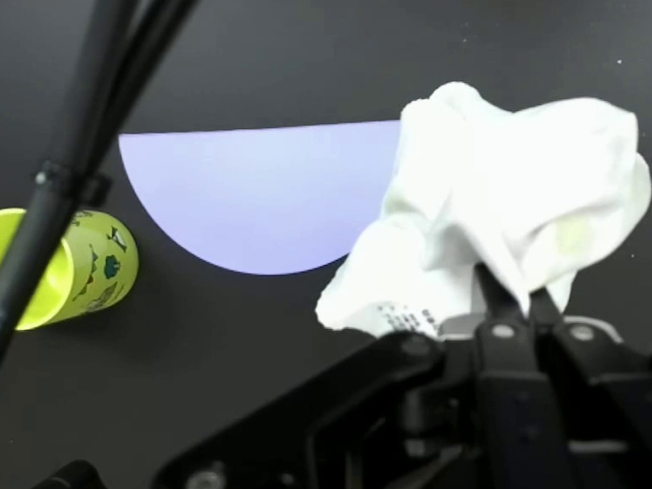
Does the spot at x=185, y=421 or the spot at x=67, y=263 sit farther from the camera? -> spot at x=185, y=421
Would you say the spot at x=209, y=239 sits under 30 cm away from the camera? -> No
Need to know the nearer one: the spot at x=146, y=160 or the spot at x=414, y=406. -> spot at x=414, y=406
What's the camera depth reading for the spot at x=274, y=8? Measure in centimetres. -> 51.6
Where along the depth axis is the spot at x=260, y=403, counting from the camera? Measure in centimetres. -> 53.5
